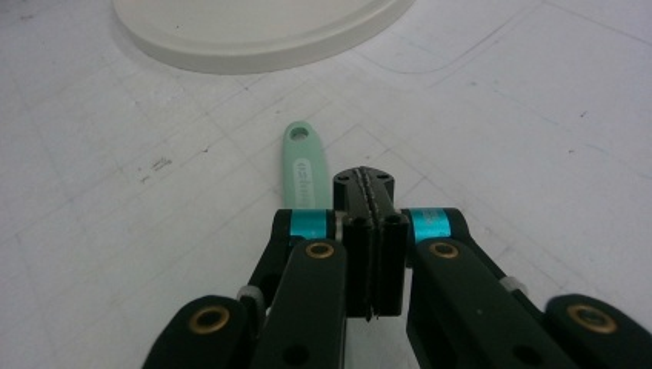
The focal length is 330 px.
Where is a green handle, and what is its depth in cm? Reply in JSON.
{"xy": [306, 180], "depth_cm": 14.0}
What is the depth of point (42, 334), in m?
0.120
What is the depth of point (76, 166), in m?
0.159
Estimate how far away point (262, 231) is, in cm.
13.2
